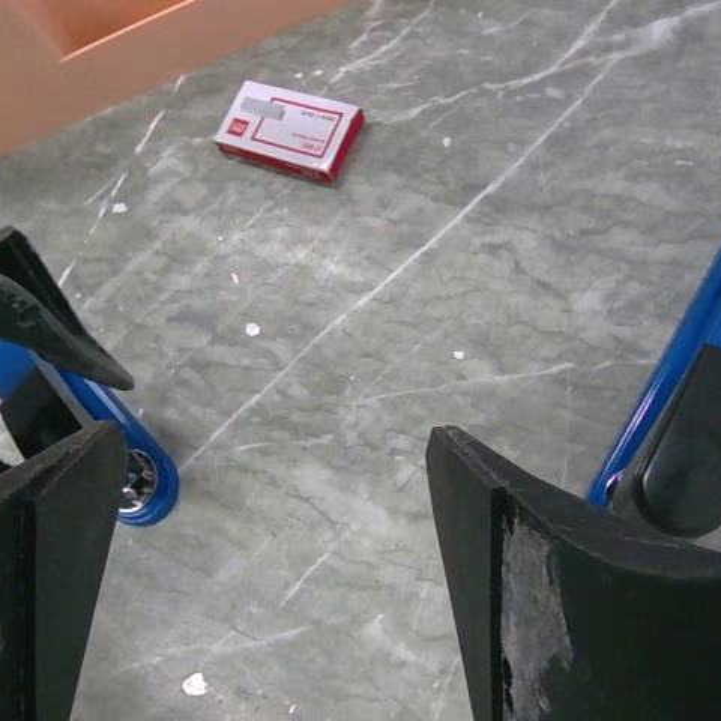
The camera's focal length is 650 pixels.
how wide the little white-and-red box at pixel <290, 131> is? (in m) 0.042 metres.
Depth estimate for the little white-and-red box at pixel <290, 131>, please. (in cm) 33.1 centimetres.
